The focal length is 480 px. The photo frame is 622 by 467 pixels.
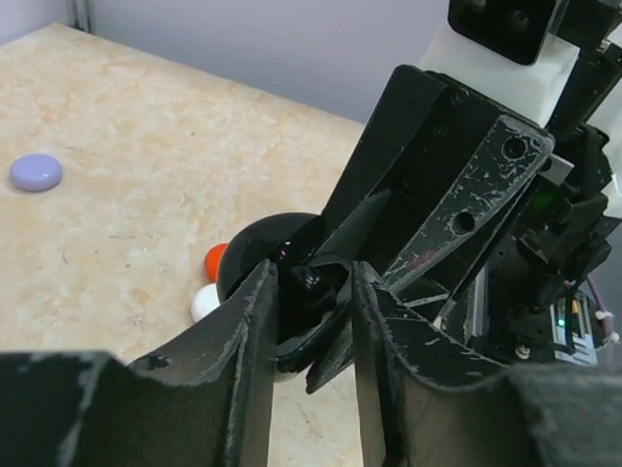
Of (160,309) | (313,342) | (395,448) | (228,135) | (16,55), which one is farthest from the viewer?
(16,55)

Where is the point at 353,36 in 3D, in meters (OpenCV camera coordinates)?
(0.064, -0.297, 0.702)

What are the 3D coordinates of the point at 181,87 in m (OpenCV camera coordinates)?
(-0.196, -0.220, 0.706)

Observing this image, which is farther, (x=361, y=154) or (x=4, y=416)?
(x=361, y=154)

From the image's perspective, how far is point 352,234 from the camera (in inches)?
7.46

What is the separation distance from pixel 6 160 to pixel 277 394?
15.77 inches

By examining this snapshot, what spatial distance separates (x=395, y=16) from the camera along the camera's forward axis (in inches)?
26.17

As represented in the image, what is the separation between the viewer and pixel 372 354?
86 mm

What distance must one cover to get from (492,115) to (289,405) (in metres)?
0.291

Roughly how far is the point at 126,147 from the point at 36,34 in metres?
0.334

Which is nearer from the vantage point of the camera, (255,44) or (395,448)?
(395,448)

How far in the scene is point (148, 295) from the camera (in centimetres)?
43.5

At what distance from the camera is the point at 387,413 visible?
72 mm

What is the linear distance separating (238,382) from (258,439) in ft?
0.096

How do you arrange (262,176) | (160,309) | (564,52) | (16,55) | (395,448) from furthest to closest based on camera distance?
(16,55)
(262,176)
(160,309)
(564,52)
(395,448)

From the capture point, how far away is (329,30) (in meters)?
0.706

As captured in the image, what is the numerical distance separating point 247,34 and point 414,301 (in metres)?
0.675

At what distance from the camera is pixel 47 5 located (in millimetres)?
755

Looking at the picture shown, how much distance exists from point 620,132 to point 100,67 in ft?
2.247

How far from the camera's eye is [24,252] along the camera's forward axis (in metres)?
0.441

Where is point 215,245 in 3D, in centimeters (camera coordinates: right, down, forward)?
(-10.0, 1.2, 49.5)

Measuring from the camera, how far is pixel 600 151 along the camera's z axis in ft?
0.951

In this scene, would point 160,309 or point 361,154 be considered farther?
point 160,309
